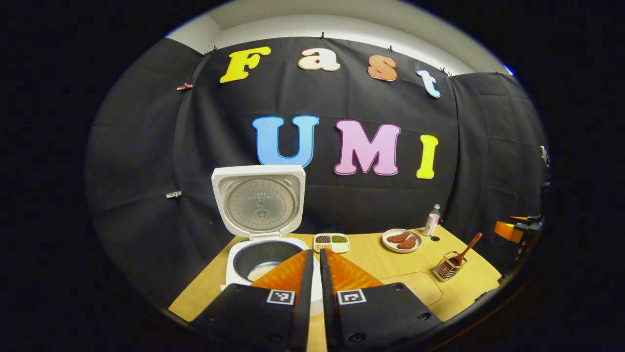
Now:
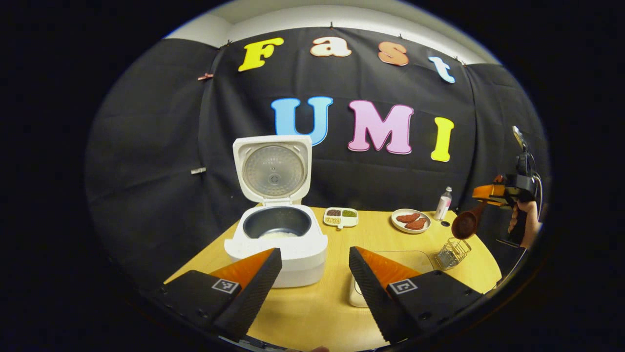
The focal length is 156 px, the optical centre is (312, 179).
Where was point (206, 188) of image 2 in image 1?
[183, 214]
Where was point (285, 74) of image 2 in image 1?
[269, 88]
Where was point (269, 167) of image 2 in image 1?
[256, 202]
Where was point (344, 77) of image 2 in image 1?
[332, 94]
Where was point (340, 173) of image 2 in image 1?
[326, 198]
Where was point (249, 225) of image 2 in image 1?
[239, 261]
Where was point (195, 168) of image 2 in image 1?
[170, 191]
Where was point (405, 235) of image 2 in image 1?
[398, 256]
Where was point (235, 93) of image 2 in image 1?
[214, 107]
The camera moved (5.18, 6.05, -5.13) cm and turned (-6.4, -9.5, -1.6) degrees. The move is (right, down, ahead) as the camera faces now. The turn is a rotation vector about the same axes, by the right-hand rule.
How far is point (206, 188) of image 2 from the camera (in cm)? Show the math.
Same point in image 1: (183, 214)
Lens distortion: too large to triangulate
Depth ≈ 86.9 cm
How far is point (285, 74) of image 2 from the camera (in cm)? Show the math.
Same point in image 1: (269, 88)
Lens distortion: too large to triangulate
Depth ≈ 69.7 cm
